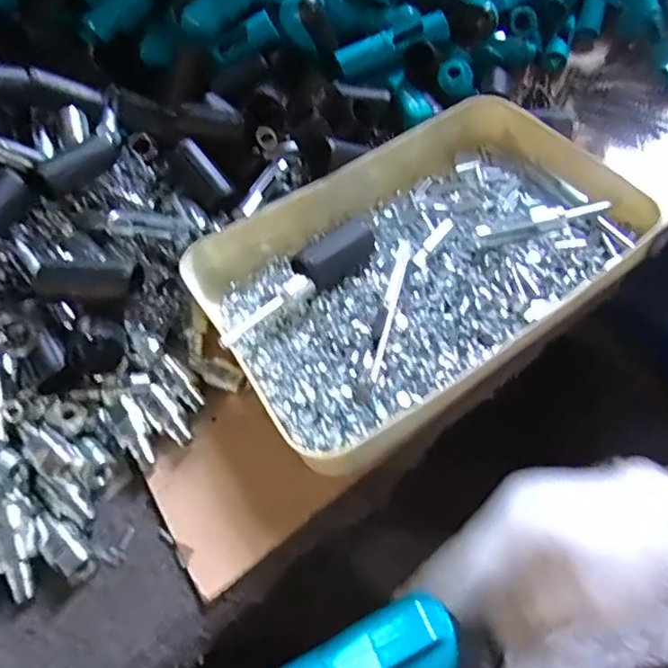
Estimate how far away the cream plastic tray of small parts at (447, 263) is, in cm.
44.0
